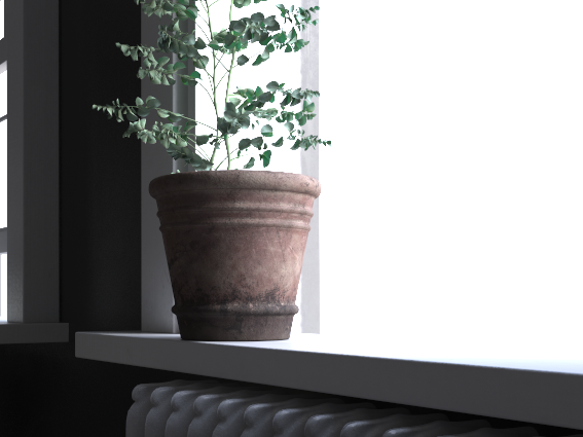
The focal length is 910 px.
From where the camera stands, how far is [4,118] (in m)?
3.70

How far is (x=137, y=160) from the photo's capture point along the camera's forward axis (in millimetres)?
2762

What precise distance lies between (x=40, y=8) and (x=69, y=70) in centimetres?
25

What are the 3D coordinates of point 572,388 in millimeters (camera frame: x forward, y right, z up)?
(1099, 336, -204)

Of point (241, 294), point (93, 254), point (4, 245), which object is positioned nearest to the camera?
point (241, 294)

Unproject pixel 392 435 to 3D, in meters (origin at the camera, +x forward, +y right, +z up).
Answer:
(1.25, 0.14, -0.30)

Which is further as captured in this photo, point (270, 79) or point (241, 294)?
point (270, 79)

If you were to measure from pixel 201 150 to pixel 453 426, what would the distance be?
115 cm

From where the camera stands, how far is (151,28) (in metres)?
2.41

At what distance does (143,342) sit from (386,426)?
83 cm

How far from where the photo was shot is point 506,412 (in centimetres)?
118

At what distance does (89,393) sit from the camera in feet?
9.82

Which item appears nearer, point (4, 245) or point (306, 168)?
point (306, 168)

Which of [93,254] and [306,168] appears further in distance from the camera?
[93,254]

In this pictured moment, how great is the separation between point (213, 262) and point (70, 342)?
4.88ft

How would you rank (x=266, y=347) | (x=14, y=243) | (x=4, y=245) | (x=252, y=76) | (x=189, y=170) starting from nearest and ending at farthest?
(x=266, y=347)
(x=189, y=170)
(x=252, y=76)
(x=14, y=243)
(x=4, y=245)

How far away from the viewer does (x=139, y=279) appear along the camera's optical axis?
8.93 feet

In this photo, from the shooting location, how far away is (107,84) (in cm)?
296

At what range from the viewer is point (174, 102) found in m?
2.30

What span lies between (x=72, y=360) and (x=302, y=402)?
1732mm

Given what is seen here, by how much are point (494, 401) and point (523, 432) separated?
12 centimetres

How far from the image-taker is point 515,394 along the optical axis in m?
1.17

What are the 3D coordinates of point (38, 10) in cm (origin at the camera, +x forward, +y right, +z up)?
(327, -90, 74)
